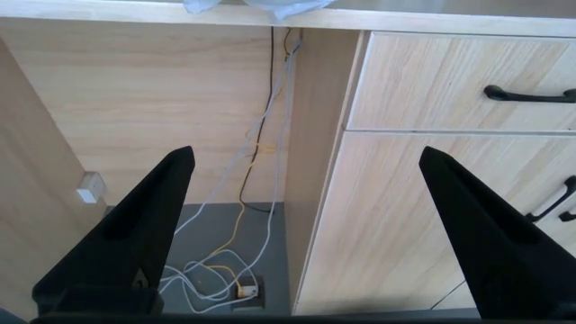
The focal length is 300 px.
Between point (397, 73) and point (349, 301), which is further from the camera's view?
point (349, 301)

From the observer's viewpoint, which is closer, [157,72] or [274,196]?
[157,72]

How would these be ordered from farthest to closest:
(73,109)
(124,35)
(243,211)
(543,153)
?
(243,211)
(73,109)
(124,35)
(543,153)

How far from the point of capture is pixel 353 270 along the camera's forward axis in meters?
0.671

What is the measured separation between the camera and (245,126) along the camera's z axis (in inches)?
38.11

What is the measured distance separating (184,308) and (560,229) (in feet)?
3.385

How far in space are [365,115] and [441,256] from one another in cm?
43.5

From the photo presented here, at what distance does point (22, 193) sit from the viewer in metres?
0.820

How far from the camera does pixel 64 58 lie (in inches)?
30.85

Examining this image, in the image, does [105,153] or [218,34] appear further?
[105,153]

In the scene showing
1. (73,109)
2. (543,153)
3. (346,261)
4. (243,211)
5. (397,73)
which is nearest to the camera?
(397,73)

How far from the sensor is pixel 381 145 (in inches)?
15.65

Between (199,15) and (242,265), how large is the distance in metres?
0.961

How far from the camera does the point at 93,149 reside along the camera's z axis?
1.011 m

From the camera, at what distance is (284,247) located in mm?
1143

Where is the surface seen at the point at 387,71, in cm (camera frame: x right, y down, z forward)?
(10.5, -10.3, 32.1)

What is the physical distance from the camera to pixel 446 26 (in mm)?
294

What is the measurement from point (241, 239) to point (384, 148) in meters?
0.867

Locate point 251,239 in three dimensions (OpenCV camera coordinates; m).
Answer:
(-0.139, 0.270, 1.159)

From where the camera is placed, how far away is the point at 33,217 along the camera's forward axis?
0.860m

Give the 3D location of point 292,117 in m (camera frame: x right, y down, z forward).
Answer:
(0.012, -0.155, 0.916)

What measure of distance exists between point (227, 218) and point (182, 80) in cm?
57.9

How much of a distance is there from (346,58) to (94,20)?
250 millimetres
